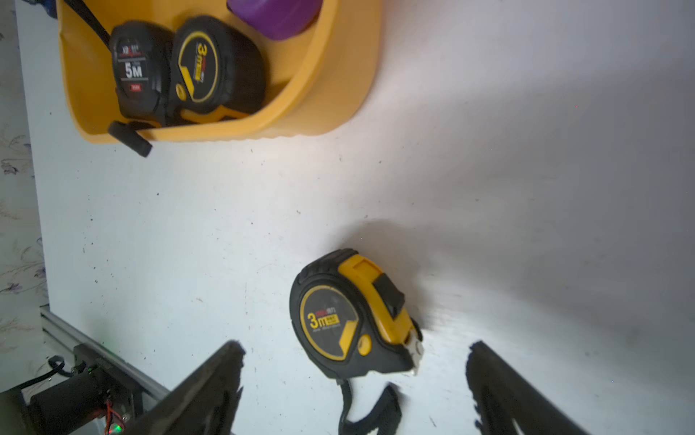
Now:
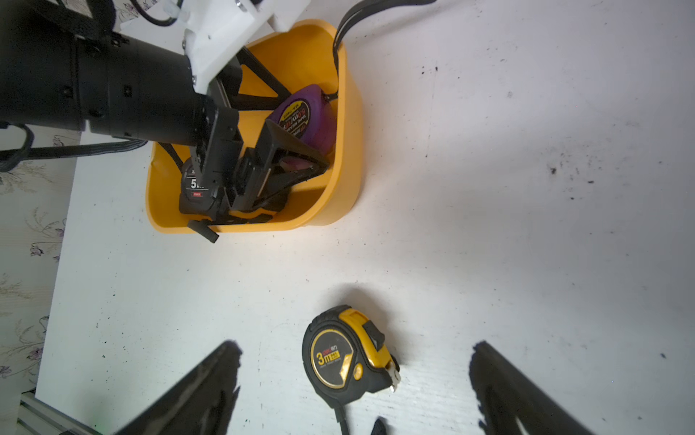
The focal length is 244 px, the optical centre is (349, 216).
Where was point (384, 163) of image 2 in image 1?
[422, 19]
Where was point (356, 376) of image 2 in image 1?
[362, 351]
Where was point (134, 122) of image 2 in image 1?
moved
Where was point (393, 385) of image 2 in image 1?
[414, 366]
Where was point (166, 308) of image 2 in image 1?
[143, 237]
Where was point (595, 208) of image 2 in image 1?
out of view
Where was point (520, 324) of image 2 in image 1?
[635, 296]
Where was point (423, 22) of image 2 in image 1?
out of view
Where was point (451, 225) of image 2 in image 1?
[534, 129]
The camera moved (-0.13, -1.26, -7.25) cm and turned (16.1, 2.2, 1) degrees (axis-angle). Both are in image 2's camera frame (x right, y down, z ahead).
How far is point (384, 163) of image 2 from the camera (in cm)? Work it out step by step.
In image 1: (422, 19)
Lens distortion: small, but non-square pixels can throw off triangulation
Depth by eye ~ 22.2 cm
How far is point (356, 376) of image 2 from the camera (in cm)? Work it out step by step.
In image 1: (362, 351)
Lens distortion: small, but non-square pixels can throw off triangulation
Depth by eye ~ 17.0 cm
